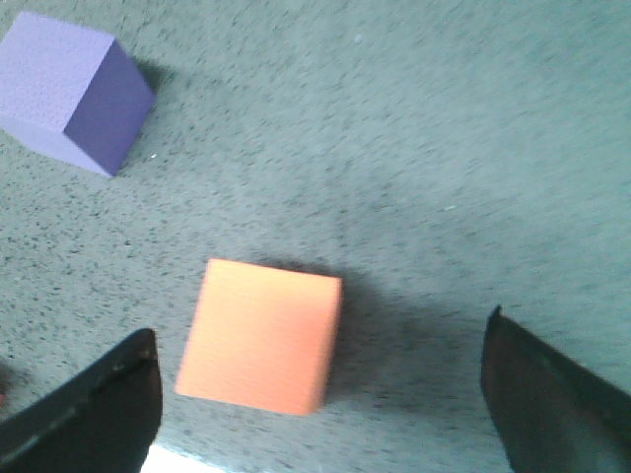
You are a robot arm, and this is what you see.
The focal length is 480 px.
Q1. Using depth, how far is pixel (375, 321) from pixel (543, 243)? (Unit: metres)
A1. about 0.105 m

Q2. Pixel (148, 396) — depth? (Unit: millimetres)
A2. about 105 mm

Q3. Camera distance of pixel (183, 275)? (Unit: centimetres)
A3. about 28.1 cm

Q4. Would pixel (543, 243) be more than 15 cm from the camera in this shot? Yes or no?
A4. yes

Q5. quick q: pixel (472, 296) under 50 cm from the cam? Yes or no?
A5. yes

